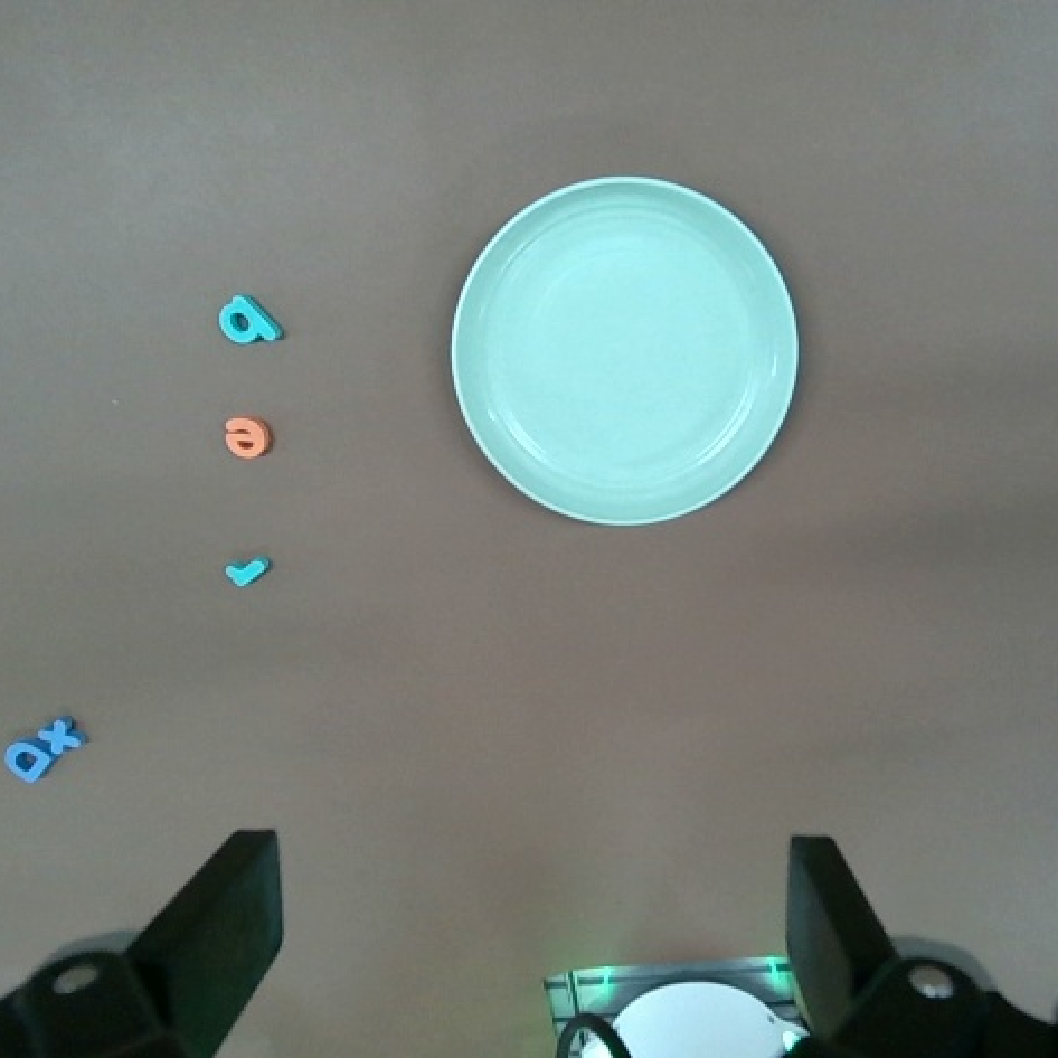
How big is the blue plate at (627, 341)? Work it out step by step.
True size ≈ 19.9 cm
Edge pixels: (624, 177), (624, 524)
Size in the image = 524 - 177 = 347 px
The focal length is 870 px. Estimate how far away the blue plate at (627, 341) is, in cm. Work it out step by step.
Distance = focal length × true size / size in the image = 870 × 19.9 / 347 = 49.9 cm
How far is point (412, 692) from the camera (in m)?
0.605
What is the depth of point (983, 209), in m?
0.486
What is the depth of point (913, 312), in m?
0.507
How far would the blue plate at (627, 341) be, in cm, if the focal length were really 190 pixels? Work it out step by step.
Distance = focal length × true size / size in the image = 190 × 19.9 / 347 = 10.9 cm
